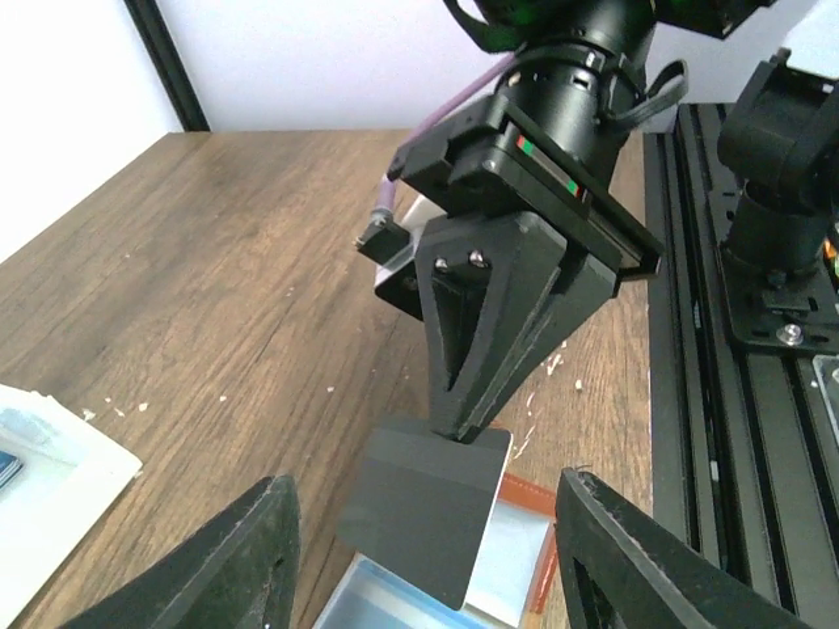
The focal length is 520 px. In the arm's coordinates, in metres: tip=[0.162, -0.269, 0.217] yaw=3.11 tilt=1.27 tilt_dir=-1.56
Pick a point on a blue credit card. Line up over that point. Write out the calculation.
Blue credit card: at (9, 464)
Spot straight below the gripper: below the image
Error right in the image ≈ -0.330 m
Error up in the image ≈ 0.155 m
Image right, in the arm's axes = (cos(yaw), sin(yaw)) = (cos(3.11), sin(3.11)) = (-1.000, 0.032)
Image up, in the arm's axes = (-sin(yaw), cos(yaw)) = (-0.032, -1.000)
Move = error right × image right + error up × image up = -0.330 × (-1.000, 0.032) + 0.155 × (-0.032, -1.000) = (0.325, -0.166) m
Target = tip + move = (0.162, -0.269) + (0.325, -0.166) = (0.487, -0.435) m
Distance to move = √(0.325² + (-0.166)²) = 0.365 m
Lined up to begin with (within 0.02 m)? 0.365 ≥ 0.02, so no
